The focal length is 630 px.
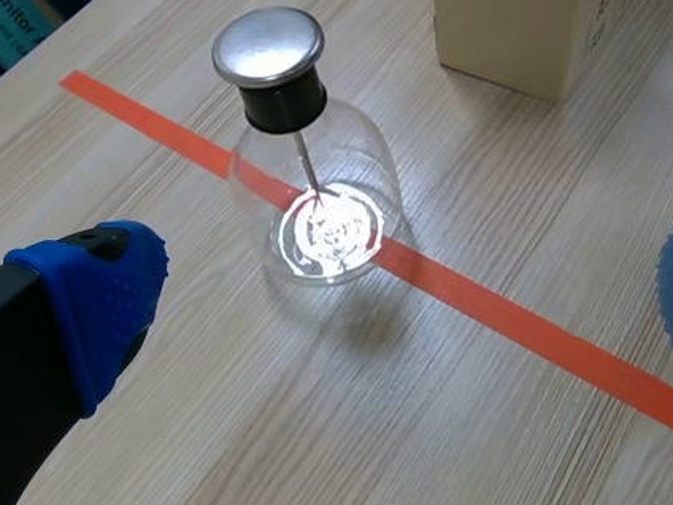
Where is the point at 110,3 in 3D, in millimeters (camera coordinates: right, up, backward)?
(-208, 229, -570)

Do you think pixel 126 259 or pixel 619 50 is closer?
pixel 126 259

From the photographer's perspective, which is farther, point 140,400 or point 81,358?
point 140,400

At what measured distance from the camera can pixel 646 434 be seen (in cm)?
29.9

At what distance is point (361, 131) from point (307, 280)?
9.7 centimetres

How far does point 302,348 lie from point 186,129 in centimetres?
20.3

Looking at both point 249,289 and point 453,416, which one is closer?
point 453,416

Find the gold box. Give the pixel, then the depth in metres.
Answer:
(518, 3), 0.360 metres

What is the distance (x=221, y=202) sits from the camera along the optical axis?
42.6cm

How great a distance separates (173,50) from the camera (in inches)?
20.39

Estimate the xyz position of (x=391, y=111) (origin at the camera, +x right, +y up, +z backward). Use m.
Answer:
(0.039, 0.099, -0.435)

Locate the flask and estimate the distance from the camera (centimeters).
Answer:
(307, 189), 32.0 centimeters

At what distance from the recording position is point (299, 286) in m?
0.381

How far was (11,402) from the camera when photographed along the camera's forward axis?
0.261 feet

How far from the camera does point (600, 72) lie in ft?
1.357

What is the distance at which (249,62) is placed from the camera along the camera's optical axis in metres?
0.260

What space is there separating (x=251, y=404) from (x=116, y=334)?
26.3 centimetres

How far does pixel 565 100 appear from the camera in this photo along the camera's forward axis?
16.07 inches

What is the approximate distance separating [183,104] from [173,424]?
24.8 centimetres
